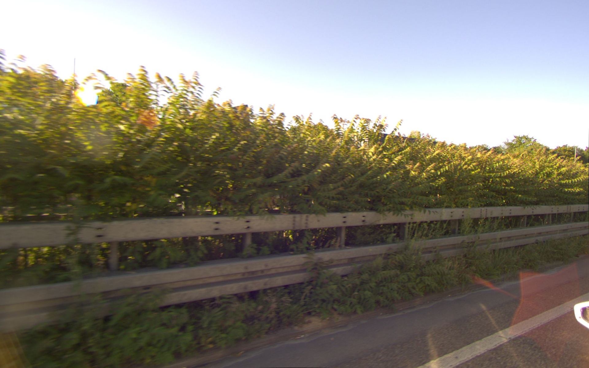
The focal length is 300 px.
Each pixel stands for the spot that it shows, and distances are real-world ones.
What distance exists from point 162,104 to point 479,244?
17.4 ft

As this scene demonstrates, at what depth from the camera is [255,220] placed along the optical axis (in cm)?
325

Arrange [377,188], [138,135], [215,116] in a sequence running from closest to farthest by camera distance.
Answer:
[138,135] < [215,116] < [377,188]

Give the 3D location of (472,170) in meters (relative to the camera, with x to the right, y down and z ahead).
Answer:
(3.44, -0.29, 5.90)

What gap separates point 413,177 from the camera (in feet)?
15.4

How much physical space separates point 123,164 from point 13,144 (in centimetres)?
76

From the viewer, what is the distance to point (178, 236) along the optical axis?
2891 millimetres

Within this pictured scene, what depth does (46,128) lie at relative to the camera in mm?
2663

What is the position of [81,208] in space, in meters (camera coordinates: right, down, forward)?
(-1.86, 0.18, 2.60)

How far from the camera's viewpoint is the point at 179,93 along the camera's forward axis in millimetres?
3572

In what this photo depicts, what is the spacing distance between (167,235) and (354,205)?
2.42 m

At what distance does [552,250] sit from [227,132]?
7051 millimetres

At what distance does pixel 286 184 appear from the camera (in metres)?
3.28

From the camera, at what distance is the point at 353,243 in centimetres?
415

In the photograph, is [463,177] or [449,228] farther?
[463,177]

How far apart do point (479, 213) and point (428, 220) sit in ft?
4.32

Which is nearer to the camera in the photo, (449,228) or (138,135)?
(138,135)

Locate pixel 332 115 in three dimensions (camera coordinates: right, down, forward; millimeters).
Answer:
(656, -1256, 5543)

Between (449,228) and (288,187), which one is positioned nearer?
(288,187)

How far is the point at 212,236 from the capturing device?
3038 mm

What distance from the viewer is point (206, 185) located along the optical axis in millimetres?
3411

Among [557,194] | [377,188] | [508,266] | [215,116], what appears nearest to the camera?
[215,116]

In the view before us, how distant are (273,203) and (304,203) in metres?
0.36
